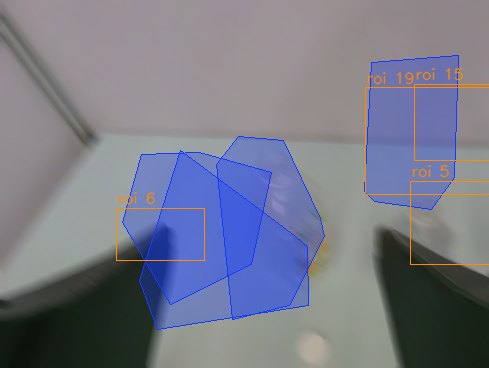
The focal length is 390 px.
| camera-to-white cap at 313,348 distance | 51 cm |
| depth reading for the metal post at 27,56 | 77 cm |
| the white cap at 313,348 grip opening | 4 cm |
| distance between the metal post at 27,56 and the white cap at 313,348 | 78 cm |
